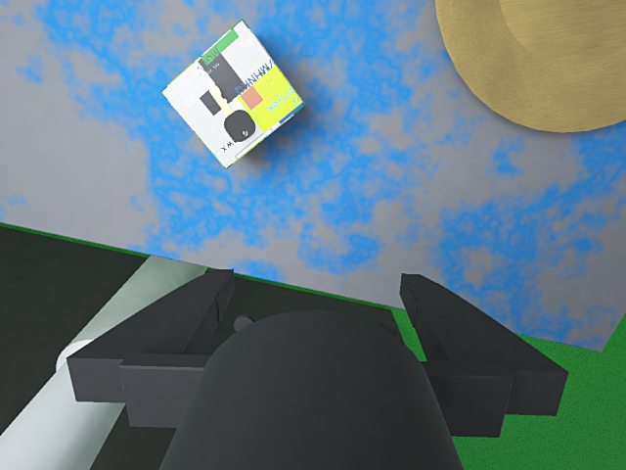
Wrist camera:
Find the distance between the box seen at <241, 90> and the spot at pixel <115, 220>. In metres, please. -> Somewhere around 0.192 m.
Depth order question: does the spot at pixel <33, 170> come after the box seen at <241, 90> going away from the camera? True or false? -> True
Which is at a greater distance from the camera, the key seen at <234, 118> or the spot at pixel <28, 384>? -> It's the spot at pixel <28, 384>.
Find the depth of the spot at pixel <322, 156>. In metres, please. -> It's 0.347 m away.
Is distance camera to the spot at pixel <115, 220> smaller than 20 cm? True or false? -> False
